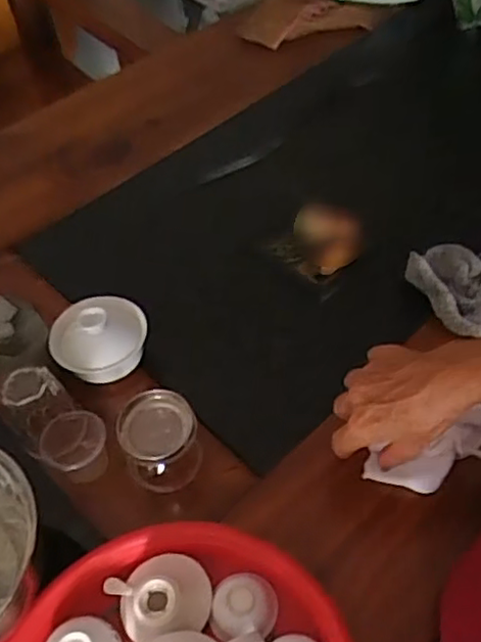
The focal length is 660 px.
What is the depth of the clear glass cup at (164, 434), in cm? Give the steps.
Edges: (159, 388), (160, 493)
Actual size ≈ 8.7 cm
Apparent size = √((160 - 159)² + (493 - 388)²) = 105 px
Depth = focal length × actual size / apparent size = 660 × 8.7 / 105 = 54.7 cm
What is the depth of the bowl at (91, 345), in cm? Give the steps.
Edges: (48, 337), (147, 337)
Actual size ≈ 9.3 cm
Apparent size = 147 - 48 = 99 px
Depth = focal length × actual size / apparent size = 660 × 9.3 / 99 = 62.0 cm
